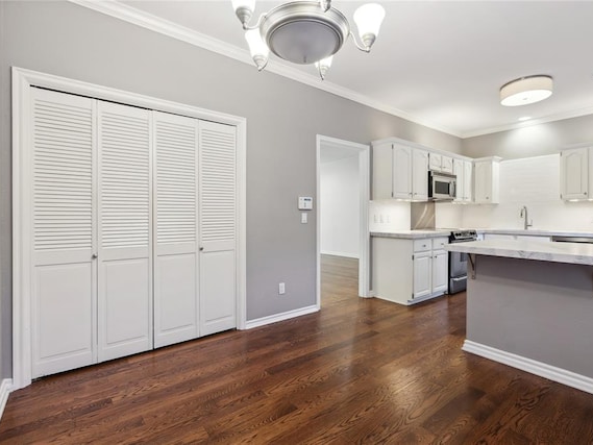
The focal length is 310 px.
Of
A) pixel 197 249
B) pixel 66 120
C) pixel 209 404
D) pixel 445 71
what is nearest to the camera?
pixel 209 404

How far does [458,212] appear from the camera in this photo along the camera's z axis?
6068 millimetres

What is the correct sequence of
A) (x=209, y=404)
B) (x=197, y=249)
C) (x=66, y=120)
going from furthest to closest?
(x=197, y=249) → (x=66, y=120) → (x=209, y=404)

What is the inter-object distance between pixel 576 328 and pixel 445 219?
3.87 meters

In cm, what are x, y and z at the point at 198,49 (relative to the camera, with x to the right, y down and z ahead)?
(-90, -160, 289)

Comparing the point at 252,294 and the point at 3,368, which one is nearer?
the point at 3,368

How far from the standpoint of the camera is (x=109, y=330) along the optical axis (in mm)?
2515

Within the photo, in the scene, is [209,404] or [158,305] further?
[158,305]

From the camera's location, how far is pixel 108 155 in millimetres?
2502

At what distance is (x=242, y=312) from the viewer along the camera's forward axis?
10.4ft

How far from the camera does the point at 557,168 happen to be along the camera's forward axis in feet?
16.2

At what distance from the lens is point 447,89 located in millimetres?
3980

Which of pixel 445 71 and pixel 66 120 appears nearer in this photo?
pixel 66 120

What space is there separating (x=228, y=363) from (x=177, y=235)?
1.19m

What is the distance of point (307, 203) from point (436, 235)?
1924 millimetres

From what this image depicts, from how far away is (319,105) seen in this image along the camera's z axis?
3736mm

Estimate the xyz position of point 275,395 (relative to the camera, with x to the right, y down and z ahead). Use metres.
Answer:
(-0.13, 1.13, 2.03)

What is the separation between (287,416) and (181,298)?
150cm

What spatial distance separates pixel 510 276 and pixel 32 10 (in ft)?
13.1

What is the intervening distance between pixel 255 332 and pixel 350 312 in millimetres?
1231

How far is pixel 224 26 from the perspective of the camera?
272 cm

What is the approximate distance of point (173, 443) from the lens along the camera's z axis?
1.63 meters

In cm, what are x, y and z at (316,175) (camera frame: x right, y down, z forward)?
(24, -56, 370)
